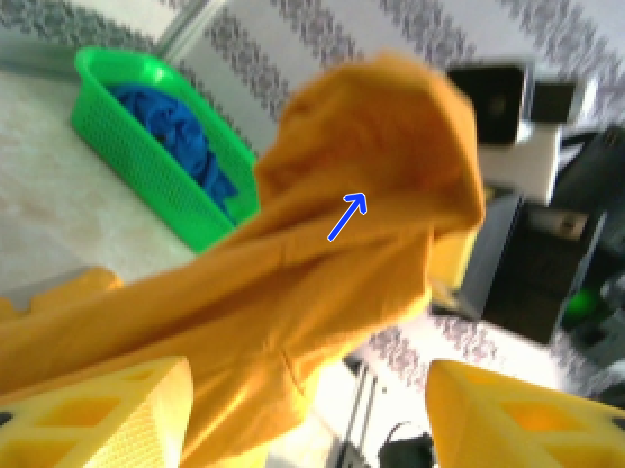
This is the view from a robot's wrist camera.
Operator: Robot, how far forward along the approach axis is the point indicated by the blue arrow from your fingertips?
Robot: Depth-wise, along the approach, the point indicated by the blue arrow lies in front of the fingers by 2.7 inches.
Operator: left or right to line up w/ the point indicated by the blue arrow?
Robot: The lateral correction needed for the point indicated by the blue arrow is to the right.
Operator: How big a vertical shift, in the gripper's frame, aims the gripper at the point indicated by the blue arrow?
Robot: The TCP, moving up or down in the tool frame to center on the point indicated by the blue arrow, needs to go 0.8 inches up.
